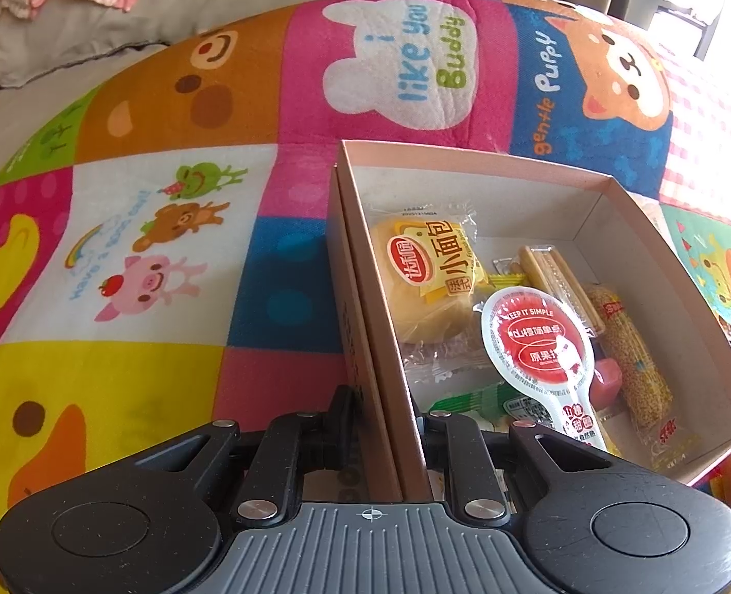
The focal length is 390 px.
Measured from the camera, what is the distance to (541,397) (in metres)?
0.14

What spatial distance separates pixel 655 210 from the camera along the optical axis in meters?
0.33

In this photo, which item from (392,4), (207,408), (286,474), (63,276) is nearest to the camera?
(286,474)

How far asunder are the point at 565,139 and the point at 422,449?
0.33 meters

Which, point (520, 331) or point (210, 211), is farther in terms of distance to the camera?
point (210, 211)

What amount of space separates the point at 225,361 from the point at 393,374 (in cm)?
10.0

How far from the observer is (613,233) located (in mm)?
227

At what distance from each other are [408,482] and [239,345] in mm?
117

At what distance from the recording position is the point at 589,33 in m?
0.28

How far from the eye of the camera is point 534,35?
270 millimetres

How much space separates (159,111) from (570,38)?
38.3 centimetres

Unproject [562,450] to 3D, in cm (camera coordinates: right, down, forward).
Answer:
(4.6, 3.6, 7.7)

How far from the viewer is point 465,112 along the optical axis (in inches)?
11.53

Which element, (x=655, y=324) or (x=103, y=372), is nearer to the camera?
(x=103, y=372)

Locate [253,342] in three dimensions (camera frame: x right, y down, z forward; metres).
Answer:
(-0.055, 0.022, 0.181)

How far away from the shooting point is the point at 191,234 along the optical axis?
0.23 meters

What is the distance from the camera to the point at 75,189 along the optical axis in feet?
0.89

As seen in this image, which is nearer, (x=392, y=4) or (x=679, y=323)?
(x=679, y=323)

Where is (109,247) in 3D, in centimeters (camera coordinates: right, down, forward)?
(-18.6, -3.7, 23.4)

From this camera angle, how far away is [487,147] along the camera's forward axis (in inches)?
12.13

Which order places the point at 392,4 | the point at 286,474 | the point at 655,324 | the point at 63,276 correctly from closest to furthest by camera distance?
the point at 286,474, the point at 655,324, the point at 63,276, the point at 392,4

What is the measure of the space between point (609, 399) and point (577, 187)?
14.0cm

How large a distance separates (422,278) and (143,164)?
0.26 metres
